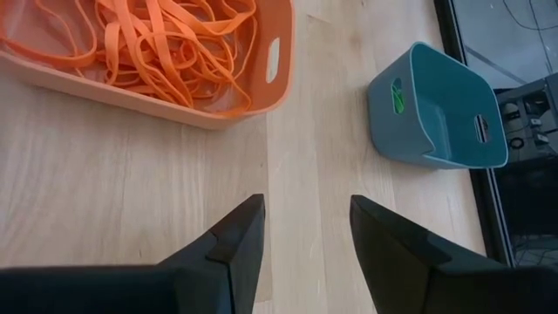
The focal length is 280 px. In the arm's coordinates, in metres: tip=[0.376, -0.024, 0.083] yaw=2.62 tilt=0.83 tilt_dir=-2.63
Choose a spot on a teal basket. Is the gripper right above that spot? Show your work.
Teal basket: pixel (437, 130)
Spot straight below the gripper: (228, 226)
Offset right in the picture ≈ 0.253 m
Offset up in the picture ≈ 0.124 m
Picture right, in the arm's axes = (cos(yaw), sin(yaw)) = (cos(2.62), sin(2.62)) = (-0.867, 0.498)
Picture up, in the arm's axes = (-sin(yaw), cos(yaw)) = (-0.498, -0.867)
Move = offset right × picture right + offset up × picture up = 0.253 × (-0.867, 0.498) + 0.124 × (-0.498, -0.867) = (-0.281, 0.018) m
Target = tip + move = (0.376, -0.024) + (-0.281, 0.018) = (0.095, -0.006) m
Distance to move = √((-0.281)² + 0.018²) = 0.282 m
Lined up (within 0.02 m)? 0.282 ≥ 0.02, so no
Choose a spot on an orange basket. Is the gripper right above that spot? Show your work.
Orange basket: pixel (264, 79)
Spot straight below the gripper: (228, 226)
Offset right in the picture ≈ 0.005 m
Offset up in the picture ≈ 0.089 m
Picture right, in the arm's axes = (cos(yaw), sin(yaw)) = (cos(2.62), sin(2.62)) = (-0.867, 0.498)
Picture up, in the arm's axes = (-sin(yaw), cos(yaw)) = (-0.498, -0.867)
Move = offset right × picture right + offset up × picture up = 0.005 × (-0.867, 0.498) + 0.089 × (-0.498, -0.867) = (-0.049, -0.075) m
Target = tip + move = (0.376, -0.024) + (-0.049, -0.075) = (0.327, -0.099) m
Distance to move = √((-0.049)² + (-0.075)²) = 0.090 m
Lined up (within 0.02 m)? 0.090 ≥ 0.02, so no
